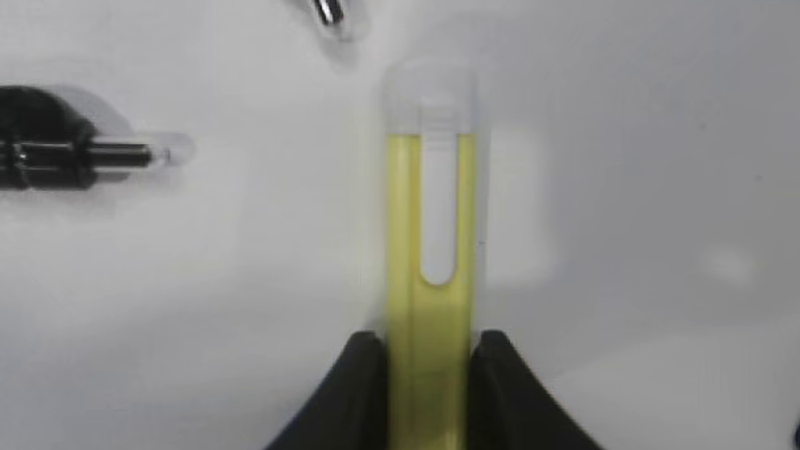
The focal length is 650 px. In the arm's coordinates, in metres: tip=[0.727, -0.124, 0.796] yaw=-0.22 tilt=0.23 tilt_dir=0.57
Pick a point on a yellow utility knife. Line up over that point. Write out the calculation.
Yellow utility knife: at (432, 147)
Where the gripper would land: (423, 353)
Gap right in the picture ≈ 0.001 m
Gap up in the picture ≈ 0.037 m
Picture right, in the arm's axes = (cos(yaw), sin(yaw)) = (cos(-0.22), sin(-0.22)) = (0.976, -0.218)
Picture up, in the arm's axes = (-sin(yaw), cos(yaw)) = (0.218, 0.976)
Move = gap right × picture right + gap up × picture up = 0.001 × (0.976, -0.218) + 0.037 × (0.218, 0.976) = (0.009, 0.036) m
New position = tip + move = (0.727, -0.124) + (0.009, 0.036) = (0.736, -0.088) m
Length of the move = √(0.009² + 0.036²) = 0.037 m
Lined up before the move (within 0.02 m)? 0.037 ≥ 0.02, so no
